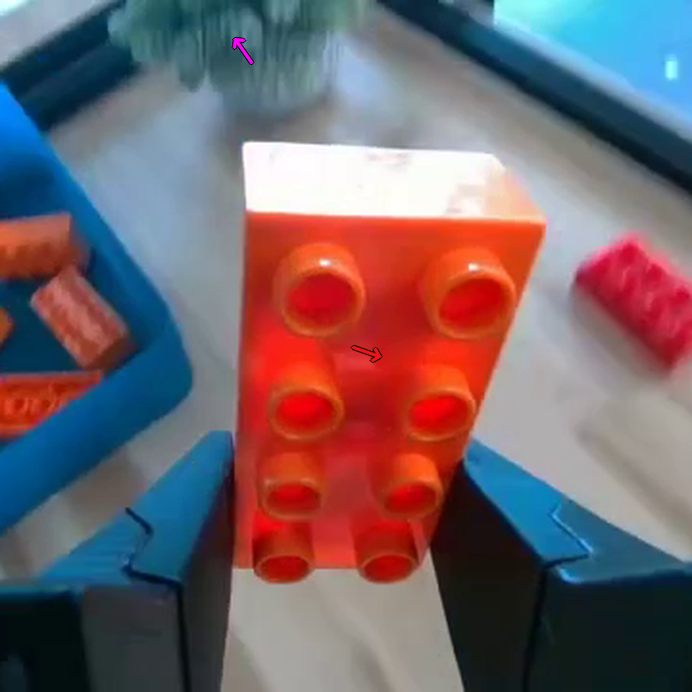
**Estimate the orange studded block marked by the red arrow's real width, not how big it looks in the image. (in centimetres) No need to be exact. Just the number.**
3

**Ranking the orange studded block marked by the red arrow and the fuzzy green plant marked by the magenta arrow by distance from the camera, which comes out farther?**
fuzzy green plant

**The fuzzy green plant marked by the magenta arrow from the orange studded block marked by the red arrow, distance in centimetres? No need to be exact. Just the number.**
31

